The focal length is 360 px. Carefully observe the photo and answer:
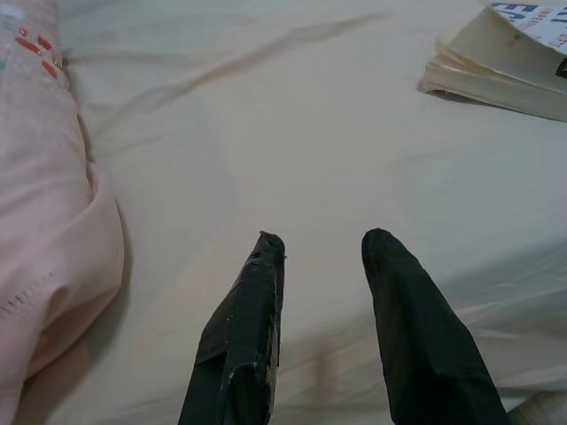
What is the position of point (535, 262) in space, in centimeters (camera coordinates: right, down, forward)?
(14.0, 2.6, 20.4)

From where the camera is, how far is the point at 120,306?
231mm

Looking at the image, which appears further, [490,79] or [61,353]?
[490,79]

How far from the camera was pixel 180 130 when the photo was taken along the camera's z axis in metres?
0.35

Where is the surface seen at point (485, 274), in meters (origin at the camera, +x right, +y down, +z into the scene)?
(0.112, 0.032, 0.203)

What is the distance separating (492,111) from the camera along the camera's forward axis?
27.1cm

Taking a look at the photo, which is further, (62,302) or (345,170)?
(345,170)

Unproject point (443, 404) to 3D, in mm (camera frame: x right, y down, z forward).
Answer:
(27, 32, 62)

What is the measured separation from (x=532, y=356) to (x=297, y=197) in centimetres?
18.9

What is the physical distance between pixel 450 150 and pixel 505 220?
6.5 centimetres

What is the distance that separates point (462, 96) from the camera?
0.946 ft

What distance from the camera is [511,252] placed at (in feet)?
0.67

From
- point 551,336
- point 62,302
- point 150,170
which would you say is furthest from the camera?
point 150,170

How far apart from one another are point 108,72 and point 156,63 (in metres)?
0.08

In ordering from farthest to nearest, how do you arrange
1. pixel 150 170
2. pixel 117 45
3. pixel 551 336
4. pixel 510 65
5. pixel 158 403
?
pixel 117 45 > pixel 150 170 > pixel 510 65 > pixel 551 336 > pixel 158 403

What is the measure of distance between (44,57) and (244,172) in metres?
0.28

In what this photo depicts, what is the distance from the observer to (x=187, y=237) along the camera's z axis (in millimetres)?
257

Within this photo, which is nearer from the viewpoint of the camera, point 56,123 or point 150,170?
point 56,123

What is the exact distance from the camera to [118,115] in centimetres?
40.3

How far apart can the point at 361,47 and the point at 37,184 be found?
32.4 cm

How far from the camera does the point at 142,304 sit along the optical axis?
230 millimetres

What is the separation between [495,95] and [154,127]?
310mm

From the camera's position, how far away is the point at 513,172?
232 millimetres
